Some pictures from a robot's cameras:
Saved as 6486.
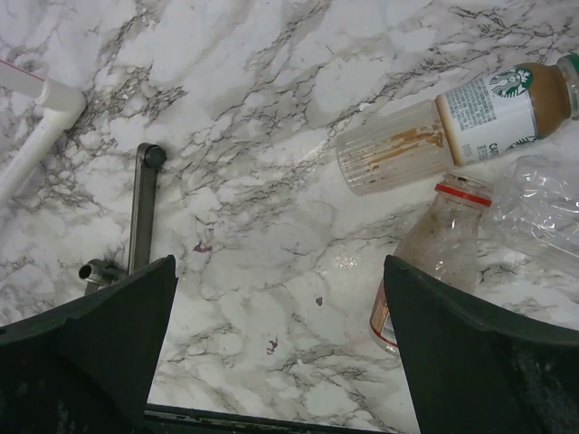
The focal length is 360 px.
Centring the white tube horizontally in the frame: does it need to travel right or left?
right
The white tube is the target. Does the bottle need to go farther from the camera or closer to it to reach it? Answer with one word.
farther
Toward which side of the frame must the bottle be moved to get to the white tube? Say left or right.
left
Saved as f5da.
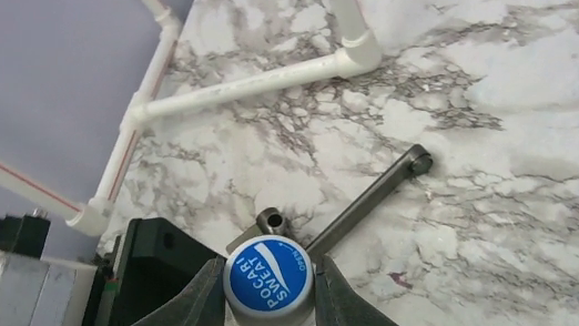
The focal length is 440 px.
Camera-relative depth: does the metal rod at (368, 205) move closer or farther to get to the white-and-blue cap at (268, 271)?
closer
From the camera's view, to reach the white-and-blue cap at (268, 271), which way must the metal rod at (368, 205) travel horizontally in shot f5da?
left
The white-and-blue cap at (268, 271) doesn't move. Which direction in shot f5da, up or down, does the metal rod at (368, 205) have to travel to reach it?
down
